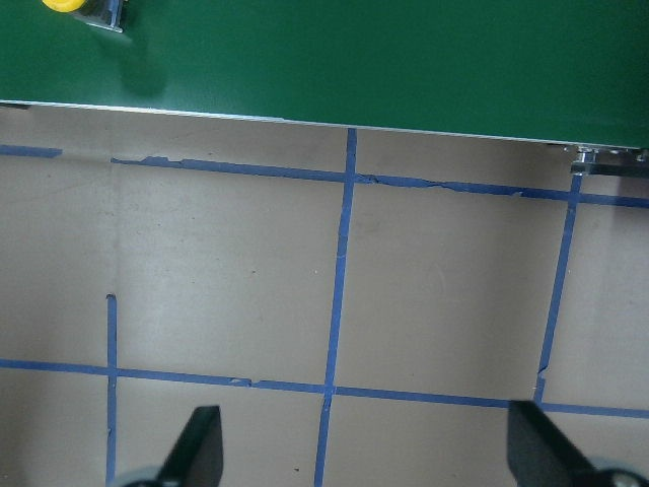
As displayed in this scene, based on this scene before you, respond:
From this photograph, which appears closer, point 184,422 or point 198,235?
point 198,235

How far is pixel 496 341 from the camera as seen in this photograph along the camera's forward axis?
52.5cm

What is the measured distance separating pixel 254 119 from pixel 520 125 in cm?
23.3

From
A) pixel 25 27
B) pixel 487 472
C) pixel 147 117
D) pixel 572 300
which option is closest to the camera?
pixel 25 27

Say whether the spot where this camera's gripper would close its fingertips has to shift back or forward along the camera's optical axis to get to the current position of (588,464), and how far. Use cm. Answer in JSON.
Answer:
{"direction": "back", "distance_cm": 5.0}

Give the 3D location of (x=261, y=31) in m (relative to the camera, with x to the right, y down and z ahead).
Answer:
(-0.056, -0.181, 0.402)

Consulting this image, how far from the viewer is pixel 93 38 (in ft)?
1.321

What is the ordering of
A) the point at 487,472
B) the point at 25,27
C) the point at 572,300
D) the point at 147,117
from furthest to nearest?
the point at 487,472
the point at 572,300
the point at 147,117
the point at 25,27

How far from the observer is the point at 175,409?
54.2 cm

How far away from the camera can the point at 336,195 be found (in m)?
0.497

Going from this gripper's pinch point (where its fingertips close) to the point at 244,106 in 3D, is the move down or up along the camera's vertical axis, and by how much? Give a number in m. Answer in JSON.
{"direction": "up", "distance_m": 0.177}

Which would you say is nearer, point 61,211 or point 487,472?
point 61,211

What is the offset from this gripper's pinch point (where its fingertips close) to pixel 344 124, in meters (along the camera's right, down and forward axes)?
(0.004, -0.162, 0.253)

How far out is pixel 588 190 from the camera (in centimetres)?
49.4

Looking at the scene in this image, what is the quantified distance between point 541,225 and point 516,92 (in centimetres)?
15.9

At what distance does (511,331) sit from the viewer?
52.3 cm

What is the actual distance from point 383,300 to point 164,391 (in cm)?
27.0

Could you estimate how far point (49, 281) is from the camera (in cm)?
51.6

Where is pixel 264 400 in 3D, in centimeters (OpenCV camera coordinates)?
(-7.1, 17.9, 53.9)

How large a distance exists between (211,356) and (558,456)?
463mm

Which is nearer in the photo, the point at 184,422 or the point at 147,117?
the point at 147,117

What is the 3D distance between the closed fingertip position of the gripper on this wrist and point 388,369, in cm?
38.5

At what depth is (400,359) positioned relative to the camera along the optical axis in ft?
1.737

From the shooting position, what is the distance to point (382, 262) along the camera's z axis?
0.510 m

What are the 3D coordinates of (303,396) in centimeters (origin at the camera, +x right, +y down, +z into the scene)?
(-2.6, 17.4, 53.8)

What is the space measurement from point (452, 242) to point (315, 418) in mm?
253

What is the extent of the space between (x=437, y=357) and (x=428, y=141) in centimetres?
23.8
